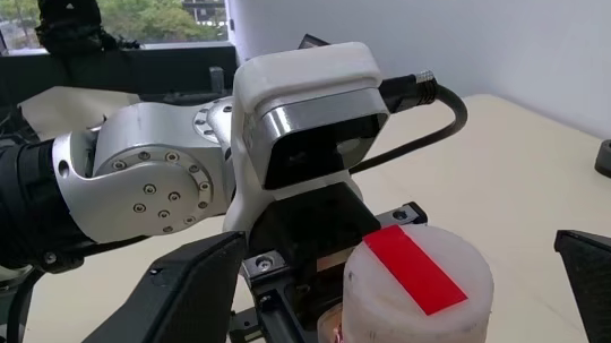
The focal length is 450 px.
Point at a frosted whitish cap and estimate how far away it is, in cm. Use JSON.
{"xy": [419, 339], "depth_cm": 10.3}
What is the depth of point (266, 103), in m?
0.14
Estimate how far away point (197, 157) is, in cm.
22.8
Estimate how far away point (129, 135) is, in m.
0.22
